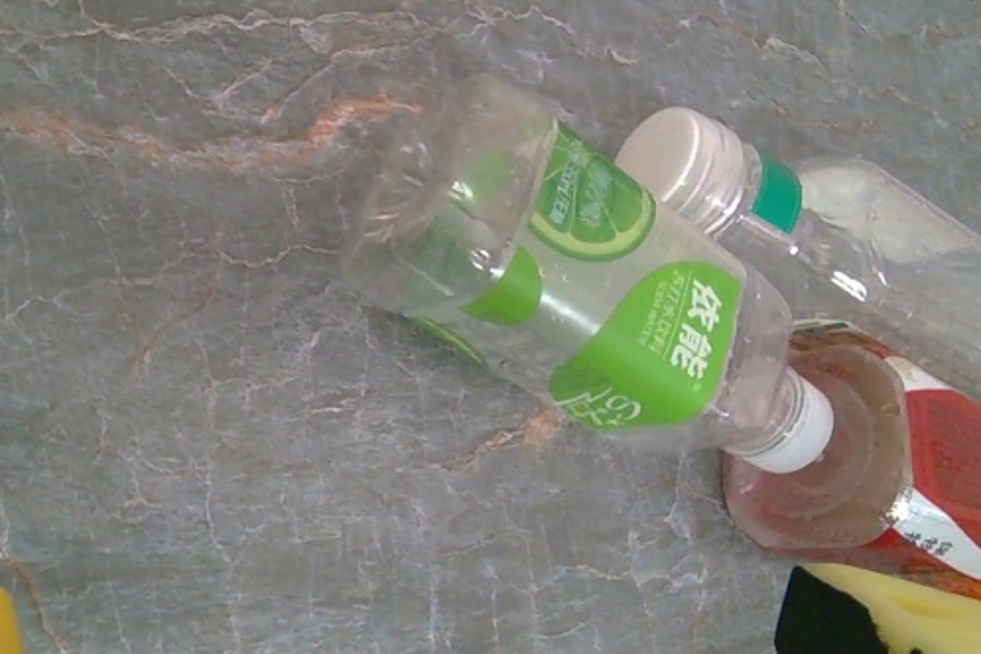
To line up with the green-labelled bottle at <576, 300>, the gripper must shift right.
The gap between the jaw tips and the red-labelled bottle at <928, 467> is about 8.1 in.
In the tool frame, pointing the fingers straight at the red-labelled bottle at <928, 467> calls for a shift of 6.2 in to the right and 2.6 in down.
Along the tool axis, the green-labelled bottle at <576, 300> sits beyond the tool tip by 4.1 in.
